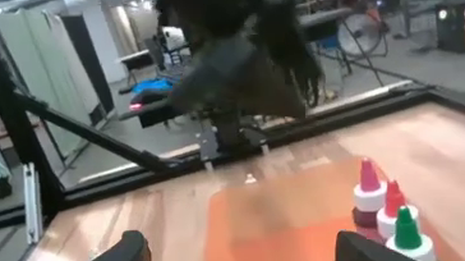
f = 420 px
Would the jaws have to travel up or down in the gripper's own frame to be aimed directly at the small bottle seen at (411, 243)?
down
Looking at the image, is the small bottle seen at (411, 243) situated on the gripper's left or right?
right
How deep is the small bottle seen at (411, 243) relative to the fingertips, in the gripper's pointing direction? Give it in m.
0.119 metres
